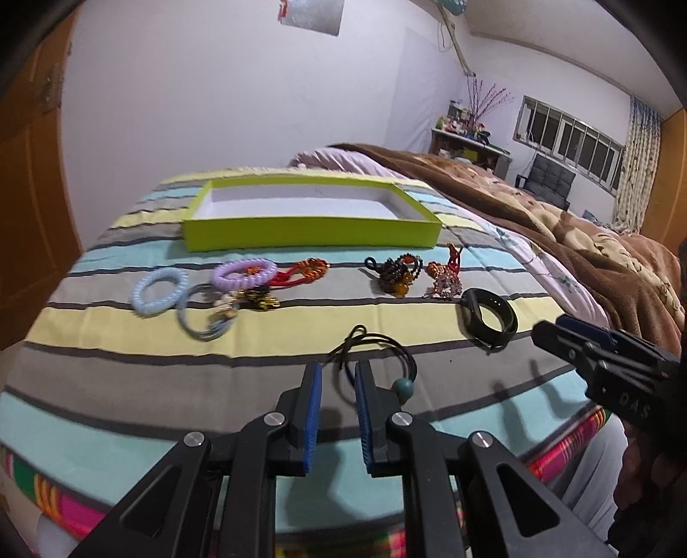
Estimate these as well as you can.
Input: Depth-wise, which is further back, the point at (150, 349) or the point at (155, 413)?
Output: point at (150, 349)
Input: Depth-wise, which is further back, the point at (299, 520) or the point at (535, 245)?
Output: point at (535, 245)
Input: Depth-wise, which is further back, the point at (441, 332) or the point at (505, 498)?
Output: point at (441, 332)
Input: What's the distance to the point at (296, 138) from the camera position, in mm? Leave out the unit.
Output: 1318
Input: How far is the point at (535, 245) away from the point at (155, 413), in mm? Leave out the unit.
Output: 720
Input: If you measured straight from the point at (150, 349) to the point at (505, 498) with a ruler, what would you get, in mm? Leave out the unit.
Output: 195
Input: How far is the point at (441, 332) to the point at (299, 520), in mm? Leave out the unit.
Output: 161
